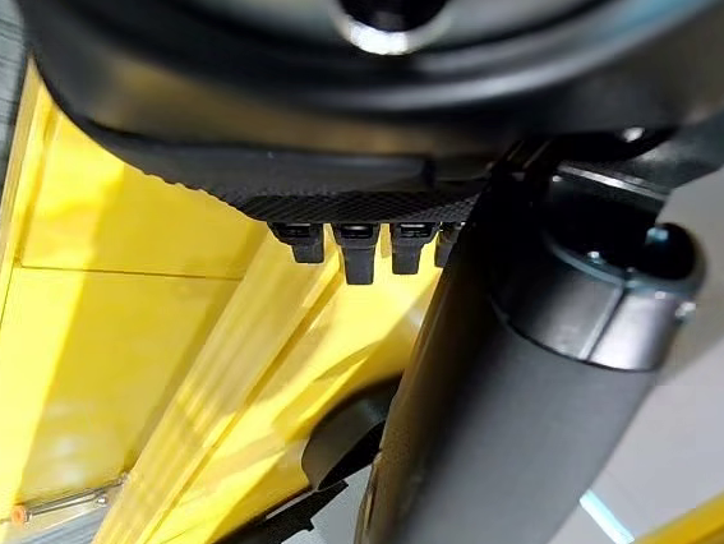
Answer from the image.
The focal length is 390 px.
Input: Could you estimate how far the spot at (114, 166) is from the camera?
Output: approx. 20.9 inches
Input: Is the spot at (349, 130) or is the spot at (91, 360) the farther one from the camera?
Output: the spot at (91, 360)
Input: Depth to the spot at (216, 88), please.
Output: approx. 2.0 inches
Input: I'd like to know the distance between the spot at (114, 166) and the spot at (349, 130).
Output: approx. 22.9 inches
Input: If I'm looking through this camera, how far away is the spot at (612, 442)?
Output: approx. 2.5 inches
Input: Camera distance of the spot at (386, 52)?
Output: approx. 1.9 inches
